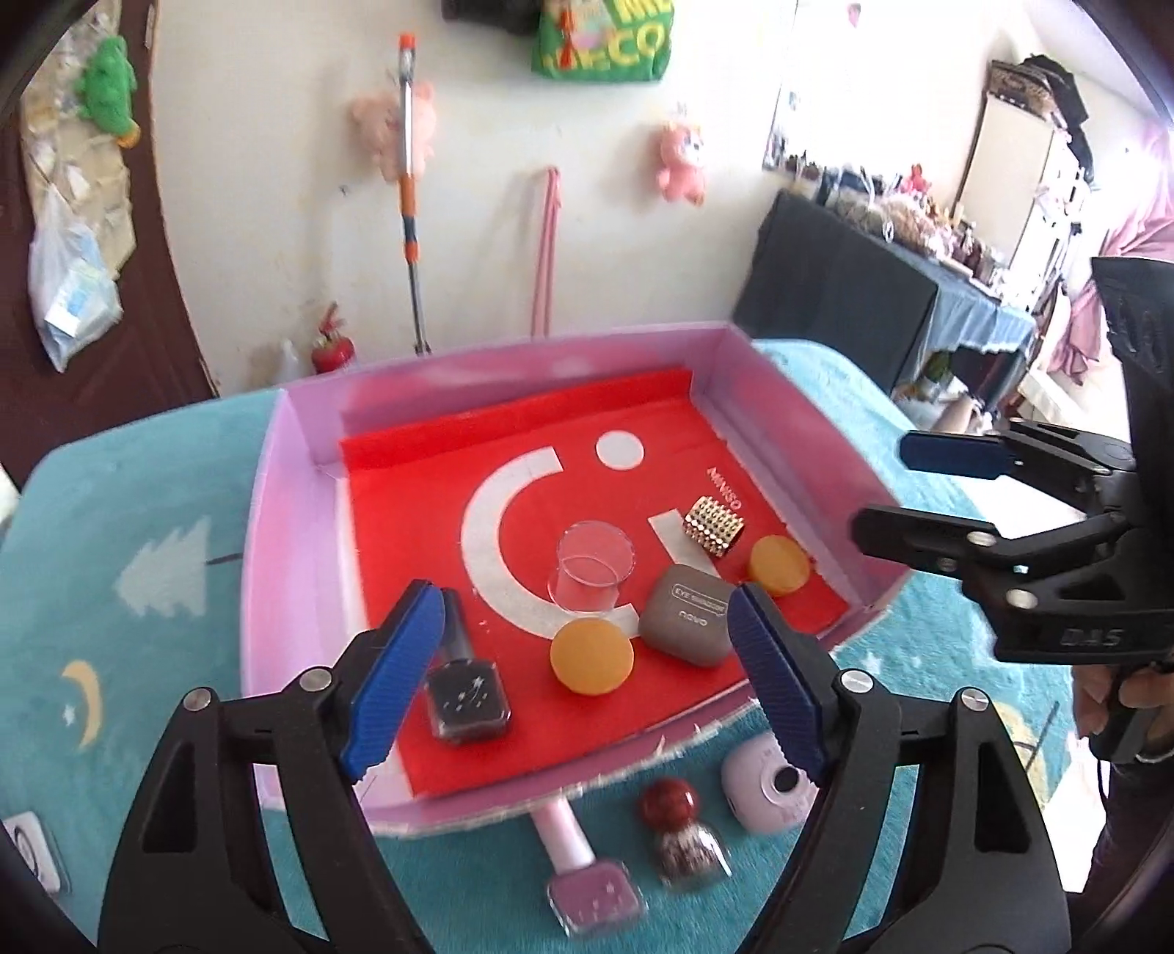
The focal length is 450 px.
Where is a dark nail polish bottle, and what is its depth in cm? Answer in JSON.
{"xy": [467, 698], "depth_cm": 16.5}
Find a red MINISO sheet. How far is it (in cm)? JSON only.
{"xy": [412, 476], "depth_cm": 26.8}
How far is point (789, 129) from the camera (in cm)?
103.5
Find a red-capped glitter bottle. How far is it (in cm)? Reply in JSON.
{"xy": [679, 837], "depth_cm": 13.2}
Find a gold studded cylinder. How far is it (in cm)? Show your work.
Location: (714, 528)
Endpoints: (698, 543), (727, 508)
Size in pixels = sqrt((727 - 698)^2 + (543 - 508)^2) = 45 px
Real size ≈ 2.6 cm
Depth = focal length * real size / size in pixels = 450 * 2.6 / 45 = 26.0 cm
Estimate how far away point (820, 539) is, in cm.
26.9
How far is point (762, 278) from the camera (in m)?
1.368
